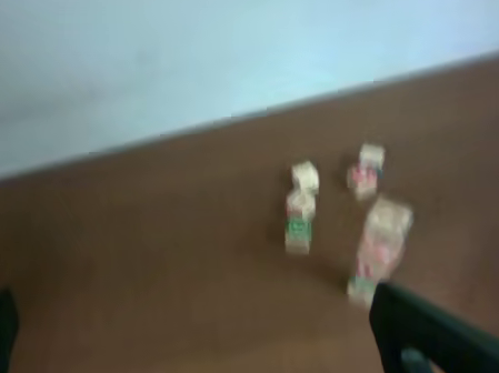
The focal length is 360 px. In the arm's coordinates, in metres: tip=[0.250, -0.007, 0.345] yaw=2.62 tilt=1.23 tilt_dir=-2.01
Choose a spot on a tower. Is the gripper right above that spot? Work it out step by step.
Tower: at (378, 247)
Spot straight below the gripper: below the picture
Error right in the picture ≈ 0.126 m
Error up in the picture ≈ 0.148 m
Picture right, in the arm's axes = (cos(yaw), sin(yaw)) = (cos(2.62), sin(2.62)) = (-0.867, 0.498)
Picture up, in the arm's axes = (-sin(yaw), cos(yaw)) = (-0.498, -0.867)
Move = error right × picture right + error up × picture up = 0.126 × (-0.867, 0.498) + 0.148 × (-0.498, -0.867) = (-0.183, -0.066) m
Target = tip + move = (0.250, -0.007) + (-0.183, -0.066) = (0.067, -0.073) m
Distance to move = √((-0.183)² + (-0.066)²) = 0.195 m
Lined up (within 0.02 m)? 0.195 ≥ 0.02, so no
